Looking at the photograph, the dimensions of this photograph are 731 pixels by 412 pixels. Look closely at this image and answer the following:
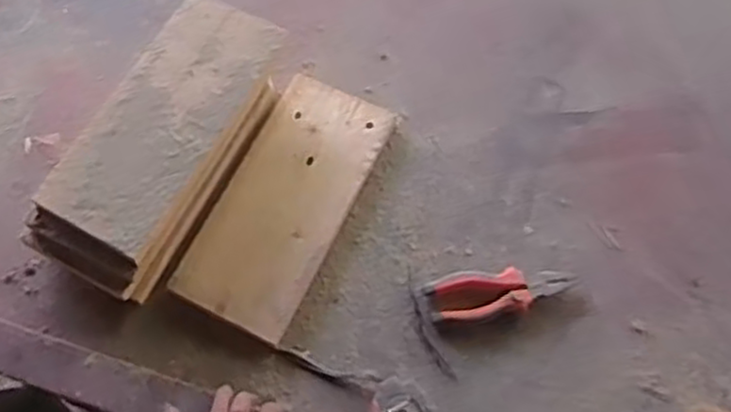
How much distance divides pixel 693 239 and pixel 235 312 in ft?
1.73

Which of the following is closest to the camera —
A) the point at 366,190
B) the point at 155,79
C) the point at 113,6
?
the point at 155,79

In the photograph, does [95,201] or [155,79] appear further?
[155,79]

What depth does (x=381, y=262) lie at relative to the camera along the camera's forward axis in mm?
878

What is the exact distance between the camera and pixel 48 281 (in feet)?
2.73

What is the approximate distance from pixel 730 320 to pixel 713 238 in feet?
0.31

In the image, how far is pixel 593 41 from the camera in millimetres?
1006

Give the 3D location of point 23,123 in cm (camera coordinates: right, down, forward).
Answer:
(-44.9, -10.8, 92.1)

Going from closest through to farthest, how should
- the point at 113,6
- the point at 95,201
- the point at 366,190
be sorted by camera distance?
the point at 95,201 < the point at 366,190 < the point at 113,6

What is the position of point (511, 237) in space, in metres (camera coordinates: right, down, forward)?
(0.164, 0.035, 0.901)

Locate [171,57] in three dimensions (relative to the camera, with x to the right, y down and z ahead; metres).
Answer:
(-0.227, -0.175, 0.845)

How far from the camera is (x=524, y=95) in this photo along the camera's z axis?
98.3 cm

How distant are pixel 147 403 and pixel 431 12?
622 millimetres

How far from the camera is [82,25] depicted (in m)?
1.01

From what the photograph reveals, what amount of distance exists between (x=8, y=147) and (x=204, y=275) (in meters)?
0.32

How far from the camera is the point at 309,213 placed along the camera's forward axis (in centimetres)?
88.5

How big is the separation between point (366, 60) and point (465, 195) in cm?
23.3

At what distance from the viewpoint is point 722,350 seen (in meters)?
0.87

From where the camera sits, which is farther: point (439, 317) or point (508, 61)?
point (508, 61)

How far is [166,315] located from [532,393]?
1.306ft

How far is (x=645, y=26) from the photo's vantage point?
3.352 ft

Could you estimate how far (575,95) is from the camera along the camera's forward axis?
97.9 cm

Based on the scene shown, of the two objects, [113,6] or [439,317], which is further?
[113,6]
